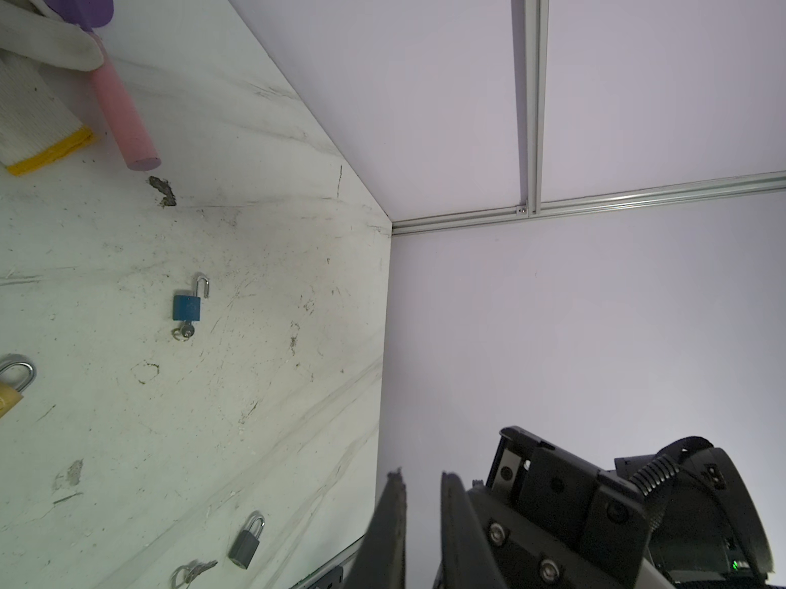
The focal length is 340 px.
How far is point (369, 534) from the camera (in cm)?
7.2
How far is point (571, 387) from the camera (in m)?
0.784
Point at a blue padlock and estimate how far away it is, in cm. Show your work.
Location: (185, 302)
Endpoints: (175, 337), (200, 273)
Size in pixels = √((200 − 175)² + (337 − 273)²) = 69 px
Actual size ≈ 7.0 cm
Distance from the camera = focal length × actual size / size in pixels = 340 × 7.0 / 69 = 34.5 cm
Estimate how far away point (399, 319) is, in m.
0.953
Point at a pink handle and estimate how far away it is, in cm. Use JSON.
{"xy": [131, 136], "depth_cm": 29.5}
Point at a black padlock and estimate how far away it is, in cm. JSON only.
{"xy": [246, 541], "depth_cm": 41.8}
